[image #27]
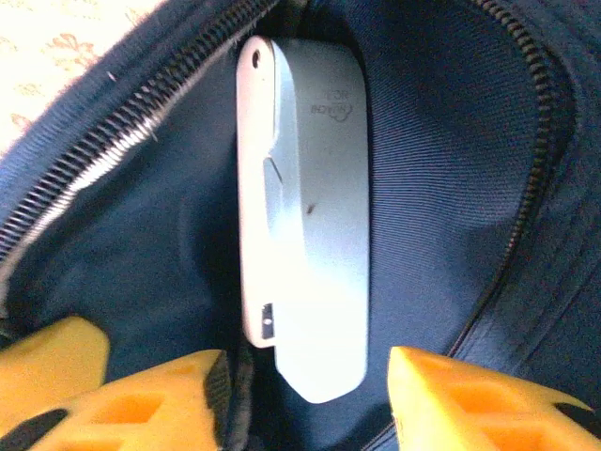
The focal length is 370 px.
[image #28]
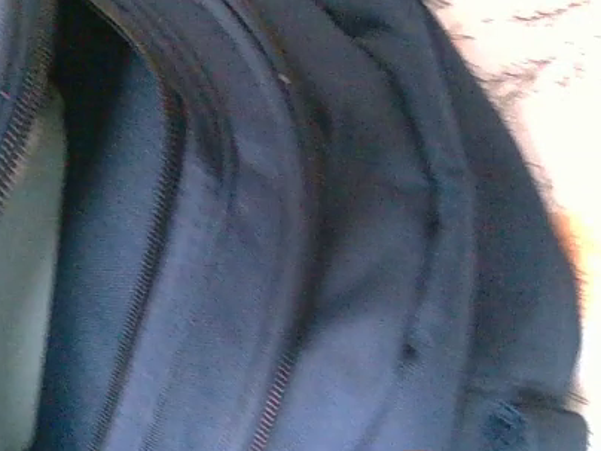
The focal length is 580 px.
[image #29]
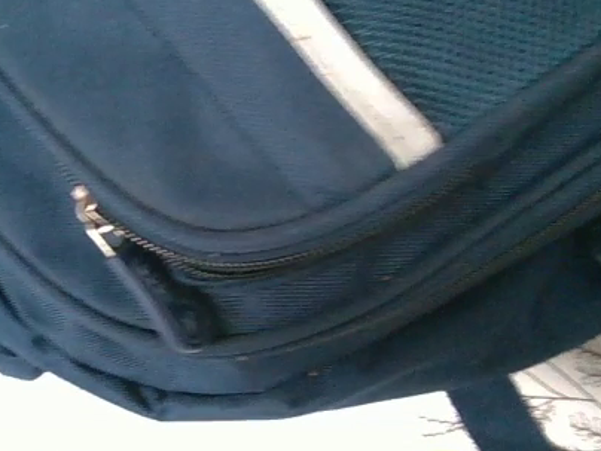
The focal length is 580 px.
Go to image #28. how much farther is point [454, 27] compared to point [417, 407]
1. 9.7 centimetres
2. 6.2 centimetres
2
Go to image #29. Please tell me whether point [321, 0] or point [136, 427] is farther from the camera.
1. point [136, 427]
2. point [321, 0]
1
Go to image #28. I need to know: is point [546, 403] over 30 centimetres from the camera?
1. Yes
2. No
2
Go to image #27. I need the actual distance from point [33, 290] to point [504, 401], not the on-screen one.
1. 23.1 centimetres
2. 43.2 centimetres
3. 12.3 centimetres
3
